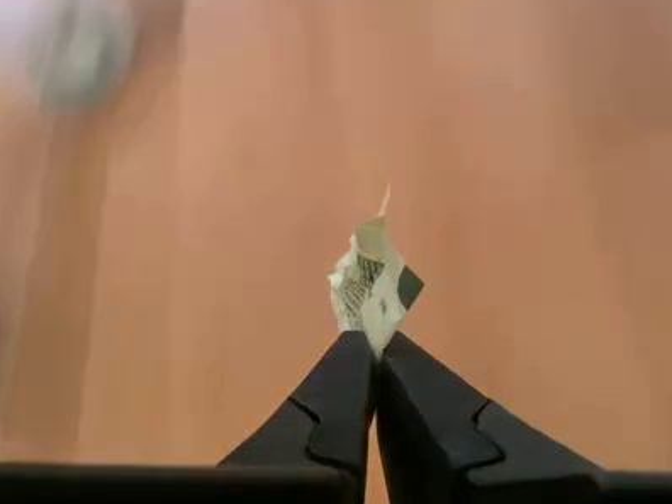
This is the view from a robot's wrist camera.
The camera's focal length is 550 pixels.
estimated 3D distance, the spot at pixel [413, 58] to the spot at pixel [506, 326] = 0.14 m
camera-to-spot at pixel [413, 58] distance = 0.28 m
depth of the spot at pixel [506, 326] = 0.21 m
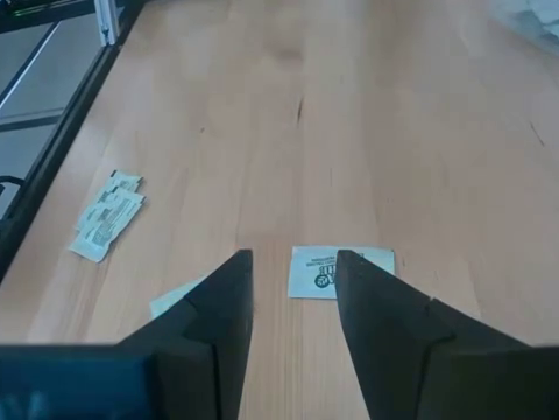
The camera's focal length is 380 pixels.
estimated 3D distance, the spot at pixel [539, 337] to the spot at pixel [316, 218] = 0.14 m
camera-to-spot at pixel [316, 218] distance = 0.26 m
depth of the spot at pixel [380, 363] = 0.08 m
